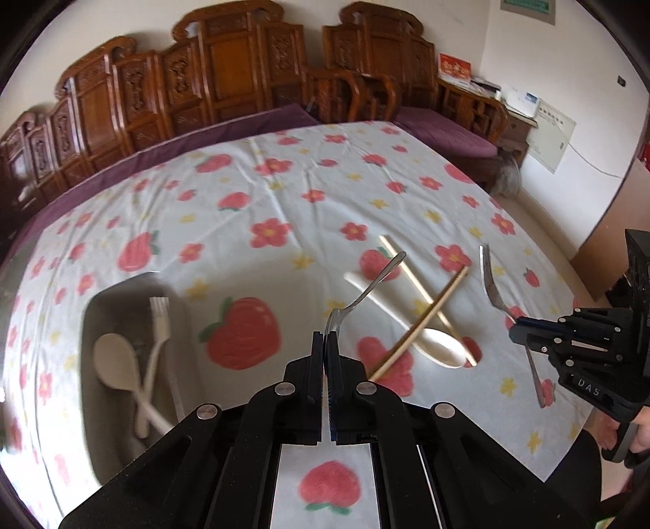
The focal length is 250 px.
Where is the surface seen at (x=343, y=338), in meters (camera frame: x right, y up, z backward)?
(0.018, -0.059, -0.234)

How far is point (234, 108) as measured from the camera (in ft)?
2.97

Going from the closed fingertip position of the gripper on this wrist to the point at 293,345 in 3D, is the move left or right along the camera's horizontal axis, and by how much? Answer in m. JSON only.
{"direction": "left", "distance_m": 0.029}

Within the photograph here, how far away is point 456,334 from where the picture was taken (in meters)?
0.23

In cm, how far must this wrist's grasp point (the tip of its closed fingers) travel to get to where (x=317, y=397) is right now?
5.3

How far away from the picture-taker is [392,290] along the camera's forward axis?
26.8 cm

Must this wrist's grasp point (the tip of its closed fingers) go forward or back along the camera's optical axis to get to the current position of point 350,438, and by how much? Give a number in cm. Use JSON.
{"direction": "back", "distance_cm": 6.5}

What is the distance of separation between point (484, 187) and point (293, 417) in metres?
1.35

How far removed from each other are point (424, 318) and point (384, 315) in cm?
4.3

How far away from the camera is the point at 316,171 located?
0.41m

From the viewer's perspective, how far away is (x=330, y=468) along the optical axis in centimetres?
16.2

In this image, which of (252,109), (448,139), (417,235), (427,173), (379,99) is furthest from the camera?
(252,109)

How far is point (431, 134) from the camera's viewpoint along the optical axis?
781 mm

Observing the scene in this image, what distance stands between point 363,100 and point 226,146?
415 millimetres

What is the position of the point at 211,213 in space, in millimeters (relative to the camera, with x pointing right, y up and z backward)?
(-171, 95, -341)

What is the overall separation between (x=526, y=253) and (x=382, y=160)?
1.052 ft

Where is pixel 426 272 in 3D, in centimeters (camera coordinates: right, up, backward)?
(12.3, 0.6, -28.4)

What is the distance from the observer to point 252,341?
0.753 feet

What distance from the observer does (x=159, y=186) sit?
0.40m

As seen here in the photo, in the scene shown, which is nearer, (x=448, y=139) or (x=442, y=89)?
(x=448, y=139)

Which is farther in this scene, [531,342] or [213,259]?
[213,259]

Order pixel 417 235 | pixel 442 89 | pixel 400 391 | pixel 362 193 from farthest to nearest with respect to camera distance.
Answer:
pixel 442 89, pixel 362 193, pixel 417 235, pixel 400 391

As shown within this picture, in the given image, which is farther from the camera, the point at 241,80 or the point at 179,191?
the point at 241,80

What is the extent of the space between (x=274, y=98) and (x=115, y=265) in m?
1.05

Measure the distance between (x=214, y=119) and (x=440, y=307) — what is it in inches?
46.57

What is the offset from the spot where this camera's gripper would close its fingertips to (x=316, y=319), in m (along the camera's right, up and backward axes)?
(-0.008, -0.007, -0.115)

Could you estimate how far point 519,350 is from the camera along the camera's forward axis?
22.0 centimetres
